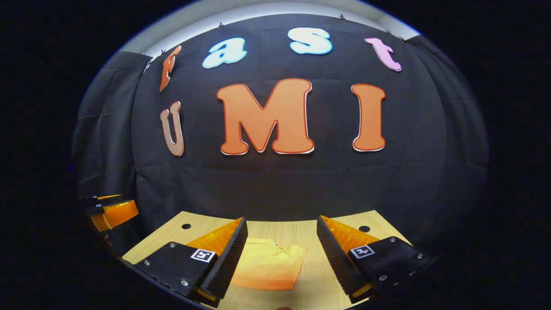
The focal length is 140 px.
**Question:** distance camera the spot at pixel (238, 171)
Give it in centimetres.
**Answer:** 53.9

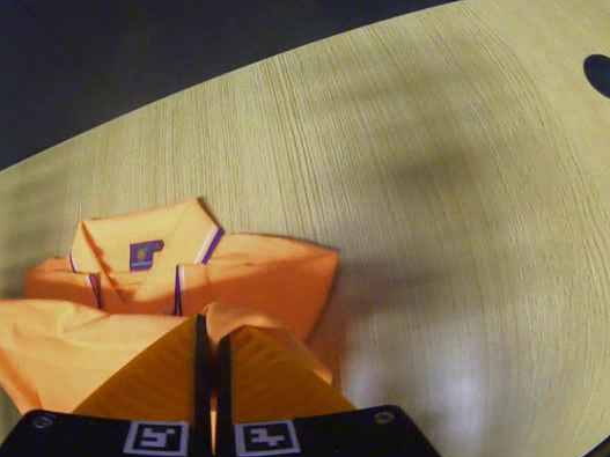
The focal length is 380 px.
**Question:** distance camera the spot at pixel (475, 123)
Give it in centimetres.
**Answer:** 25.4

